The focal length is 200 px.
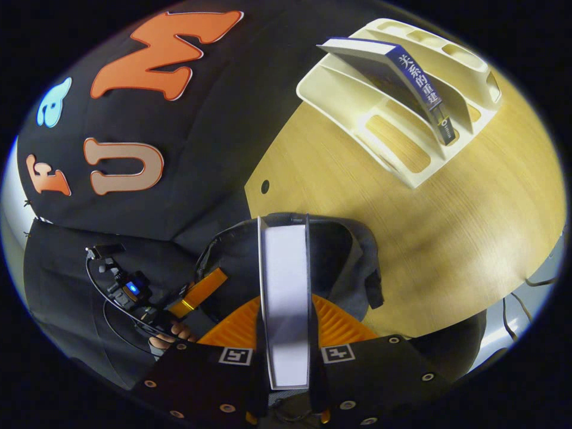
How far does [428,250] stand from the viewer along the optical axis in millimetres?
241

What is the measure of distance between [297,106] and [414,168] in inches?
18.81

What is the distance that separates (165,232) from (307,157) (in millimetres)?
867

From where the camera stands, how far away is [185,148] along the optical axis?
53.6 centimetres

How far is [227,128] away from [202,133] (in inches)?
3.22

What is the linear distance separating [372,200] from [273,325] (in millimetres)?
321

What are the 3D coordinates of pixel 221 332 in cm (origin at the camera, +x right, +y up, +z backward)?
(-3.5, -7.4, -8.3)

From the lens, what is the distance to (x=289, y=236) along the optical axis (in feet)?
0.411

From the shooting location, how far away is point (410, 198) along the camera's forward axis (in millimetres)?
280

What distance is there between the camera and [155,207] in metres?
0.701

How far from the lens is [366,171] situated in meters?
0.362

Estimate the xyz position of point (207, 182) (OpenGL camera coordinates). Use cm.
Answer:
(-32.5, 15.5, -74.0)

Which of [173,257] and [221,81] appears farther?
[173,257]

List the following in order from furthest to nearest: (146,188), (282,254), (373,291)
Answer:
(146,188), (373,291), (282,254)

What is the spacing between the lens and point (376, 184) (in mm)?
340

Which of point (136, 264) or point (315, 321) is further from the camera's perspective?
point (136, 264)

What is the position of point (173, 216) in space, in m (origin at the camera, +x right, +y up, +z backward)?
(-0.548, -0.008, -0.822)

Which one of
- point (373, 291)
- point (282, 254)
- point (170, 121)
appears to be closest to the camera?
point (282, 254)

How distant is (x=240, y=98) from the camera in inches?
17.82

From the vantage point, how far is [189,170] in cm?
63.3

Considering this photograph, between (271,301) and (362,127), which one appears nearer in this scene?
(271,301)

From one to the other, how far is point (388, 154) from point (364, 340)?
13.93 inches
